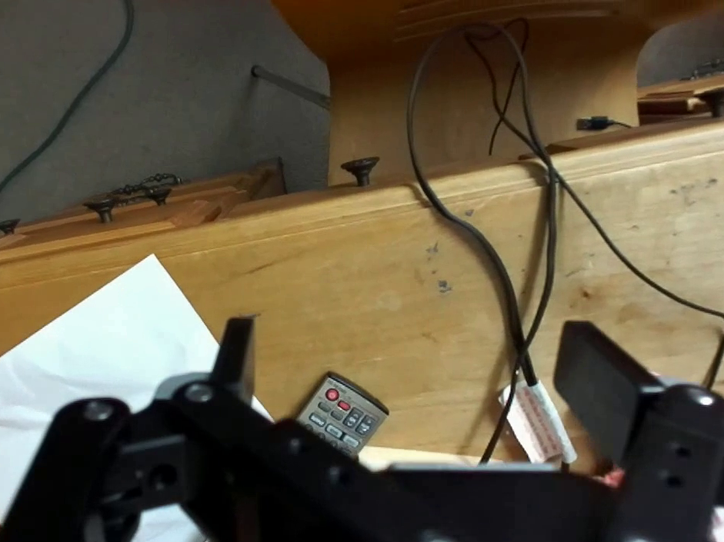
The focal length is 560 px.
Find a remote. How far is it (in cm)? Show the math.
Location: (342, 413)
Edge pixels: (313, 393), (372, 434)
Apparent size = √((372 − 313)² + (434 − 393)²) = 72 px
Actual size ≈ 5.0 cm
Distance from the camera = focal length × actual size ÷ apparent size = 560 × 5.0 ÷ 72 = 38.9 cm
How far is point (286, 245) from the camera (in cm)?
36.6
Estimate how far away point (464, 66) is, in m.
0.64
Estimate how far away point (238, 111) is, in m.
1.05
